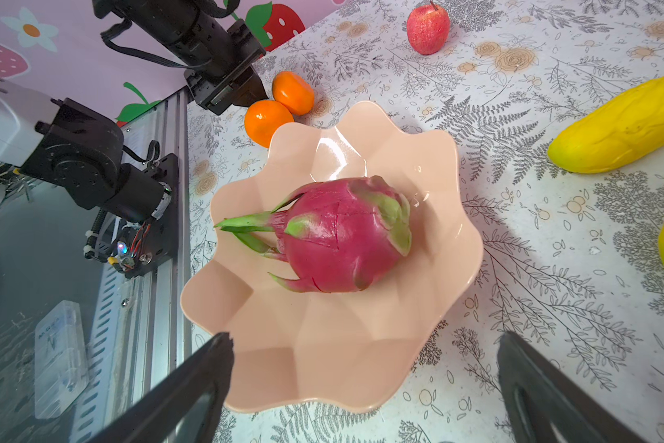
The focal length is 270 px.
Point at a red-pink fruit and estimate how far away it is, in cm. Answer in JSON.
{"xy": [427, 21], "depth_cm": 35.3}
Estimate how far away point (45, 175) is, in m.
0.29
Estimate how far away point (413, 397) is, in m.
0.20
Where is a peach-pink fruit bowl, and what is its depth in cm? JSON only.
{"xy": [330, 347], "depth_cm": 20.8}
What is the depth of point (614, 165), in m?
0.22
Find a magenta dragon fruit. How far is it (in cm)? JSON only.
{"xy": [343, 235], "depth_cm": 18.6}
